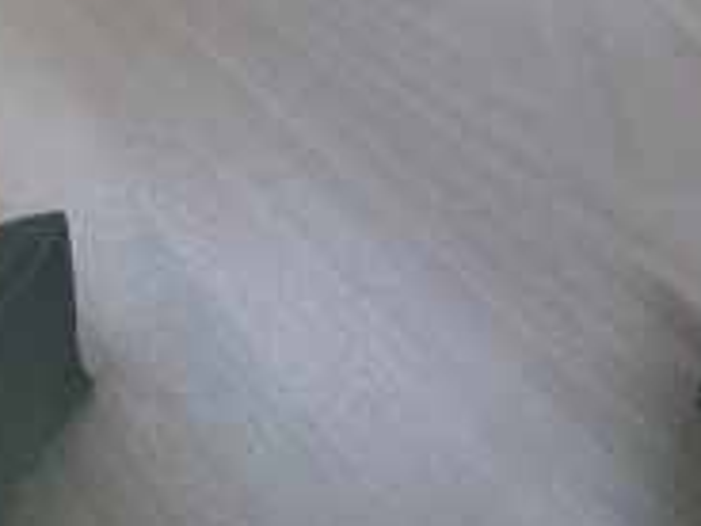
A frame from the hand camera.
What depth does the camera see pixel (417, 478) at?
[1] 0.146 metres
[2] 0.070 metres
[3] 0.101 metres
3
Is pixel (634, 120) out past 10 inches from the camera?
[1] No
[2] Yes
1
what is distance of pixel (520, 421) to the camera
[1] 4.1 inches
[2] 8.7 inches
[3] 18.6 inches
1
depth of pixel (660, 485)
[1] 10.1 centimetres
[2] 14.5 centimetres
1
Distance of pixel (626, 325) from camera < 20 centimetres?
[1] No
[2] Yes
2
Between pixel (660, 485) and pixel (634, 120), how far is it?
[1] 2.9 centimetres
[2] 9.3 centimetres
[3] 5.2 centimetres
3
